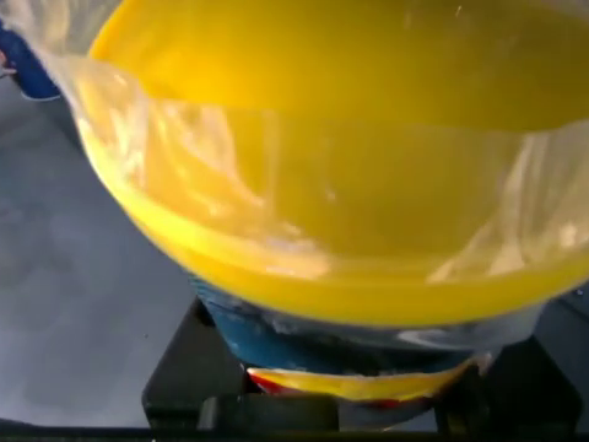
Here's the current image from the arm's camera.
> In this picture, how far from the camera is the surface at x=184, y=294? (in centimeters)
I'd say 26 centimeters.
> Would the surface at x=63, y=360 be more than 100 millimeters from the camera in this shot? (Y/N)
Y
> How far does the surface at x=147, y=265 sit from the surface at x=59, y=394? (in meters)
Approximately 0.09 meters.
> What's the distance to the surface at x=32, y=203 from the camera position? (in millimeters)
Maybe 321 millimeters.
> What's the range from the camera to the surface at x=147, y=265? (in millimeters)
Its depth is about 279 millimeters.
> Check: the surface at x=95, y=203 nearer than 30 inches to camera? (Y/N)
Y
